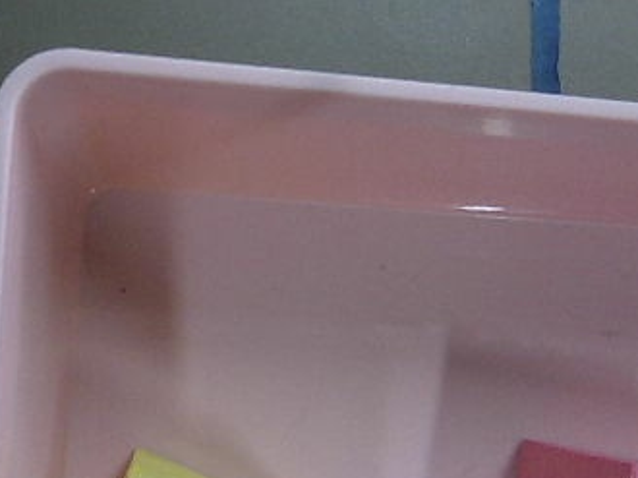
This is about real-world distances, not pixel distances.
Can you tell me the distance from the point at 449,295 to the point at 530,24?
0.096m

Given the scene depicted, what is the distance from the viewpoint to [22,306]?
0.609ft

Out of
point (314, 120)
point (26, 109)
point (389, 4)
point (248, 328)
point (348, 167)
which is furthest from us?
point (389, 4)

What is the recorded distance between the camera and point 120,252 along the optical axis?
275 millimetres

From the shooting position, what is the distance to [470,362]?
29.2cm

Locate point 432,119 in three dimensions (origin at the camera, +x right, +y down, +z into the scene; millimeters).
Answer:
(25, -26, 203)

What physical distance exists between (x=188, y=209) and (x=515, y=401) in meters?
0.121

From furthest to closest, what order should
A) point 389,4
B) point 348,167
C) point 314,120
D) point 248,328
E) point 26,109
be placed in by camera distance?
point 389,4
point 248,328
point 348,167
point 314,120
point 26,109

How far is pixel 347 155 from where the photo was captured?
23.5cm

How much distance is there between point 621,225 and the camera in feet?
1.008

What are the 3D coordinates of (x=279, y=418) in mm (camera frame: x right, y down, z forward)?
(-12, 56, 278)

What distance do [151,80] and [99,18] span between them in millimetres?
114

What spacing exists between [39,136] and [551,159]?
12.5 cm

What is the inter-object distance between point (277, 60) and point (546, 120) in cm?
11.5

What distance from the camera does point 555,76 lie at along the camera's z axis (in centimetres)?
31.2

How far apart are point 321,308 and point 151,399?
0.060 meters

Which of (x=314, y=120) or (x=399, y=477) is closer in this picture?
(x=314, y=120)

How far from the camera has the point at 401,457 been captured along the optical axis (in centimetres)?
28.5

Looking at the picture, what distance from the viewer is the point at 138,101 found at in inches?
7.72

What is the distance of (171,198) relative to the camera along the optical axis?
0.280 m

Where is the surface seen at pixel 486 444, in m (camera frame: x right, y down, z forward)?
(0.053, 0.066, 0.291)

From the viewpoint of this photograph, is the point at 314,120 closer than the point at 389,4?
Yes

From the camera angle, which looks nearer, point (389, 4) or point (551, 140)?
point (551, 140)
